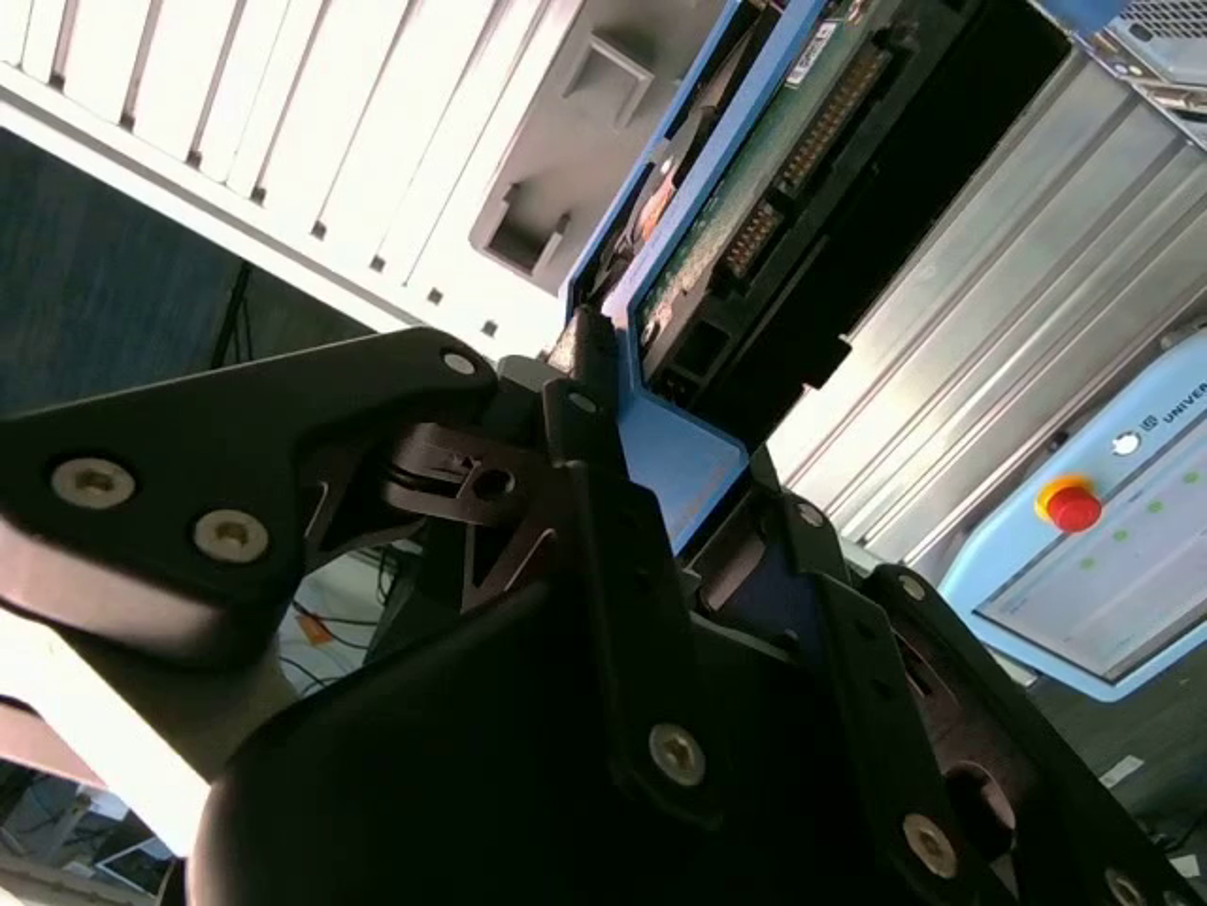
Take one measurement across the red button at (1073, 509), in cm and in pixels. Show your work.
Physical size ~ 2.8 cm
Endpoints: (1057, 526), (1090, 492)
Size in the image = sqrt((1090 - 1057)**2 + (526 - 492)**2) = 47 px
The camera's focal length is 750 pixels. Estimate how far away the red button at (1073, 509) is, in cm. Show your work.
Depth = focal length * physical size / size in the image = 750 * 2.8 / 47 = 44.7 cm
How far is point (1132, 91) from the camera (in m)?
0.401
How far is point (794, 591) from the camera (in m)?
0.109
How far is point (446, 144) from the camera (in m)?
0.431
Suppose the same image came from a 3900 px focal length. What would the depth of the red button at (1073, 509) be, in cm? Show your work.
Depth = focal length * physical size / size in the image = 3900 * 2.8 / 47 = 232.3 cm
